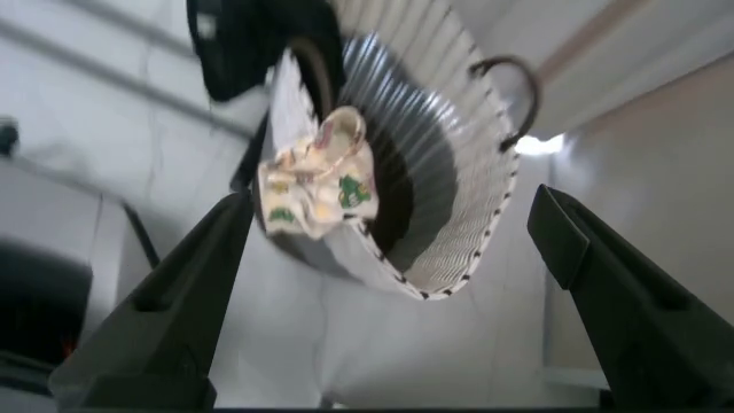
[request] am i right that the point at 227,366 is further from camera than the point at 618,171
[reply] No.
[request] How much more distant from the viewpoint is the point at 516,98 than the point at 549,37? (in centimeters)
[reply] I'd say 19.4 cm.
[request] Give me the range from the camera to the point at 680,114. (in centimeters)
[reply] Approximately 92.8 cm.
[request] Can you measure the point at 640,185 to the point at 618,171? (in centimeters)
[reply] approx 8.2 cm
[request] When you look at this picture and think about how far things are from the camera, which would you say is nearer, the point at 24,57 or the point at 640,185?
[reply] The point at 24,57 is nearer.
